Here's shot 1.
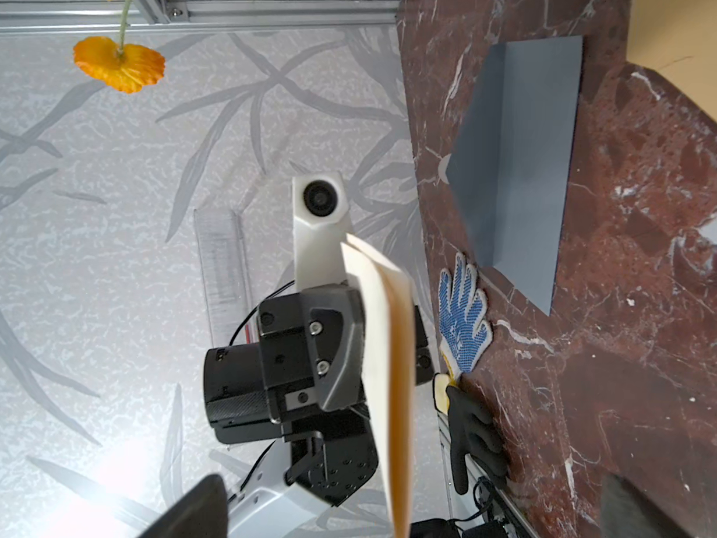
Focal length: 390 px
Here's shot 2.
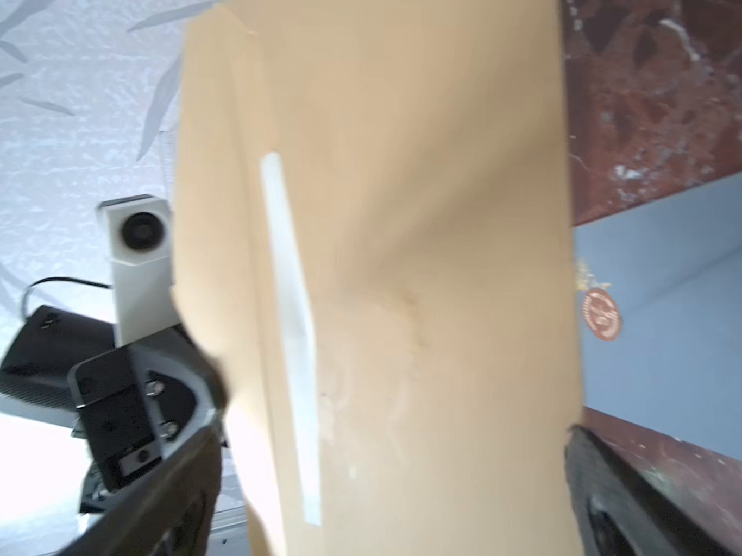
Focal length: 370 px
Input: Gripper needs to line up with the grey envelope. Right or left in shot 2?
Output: right
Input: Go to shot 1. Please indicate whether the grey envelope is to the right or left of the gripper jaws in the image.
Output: right
